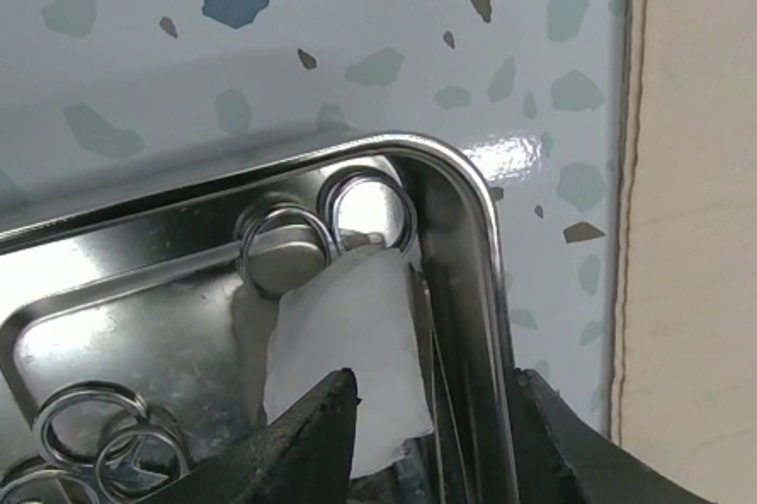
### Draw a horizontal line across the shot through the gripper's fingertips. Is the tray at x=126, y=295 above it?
Yes.

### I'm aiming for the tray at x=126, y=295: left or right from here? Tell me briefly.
Left, as far as I can tell.

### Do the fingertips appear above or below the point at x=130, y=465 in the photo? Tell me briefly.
The fingertips appear above the point at x=130, y=465 in the photo.

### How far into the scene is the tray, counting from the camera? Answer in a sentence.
The camera is 17.8 centimetres from the tray.

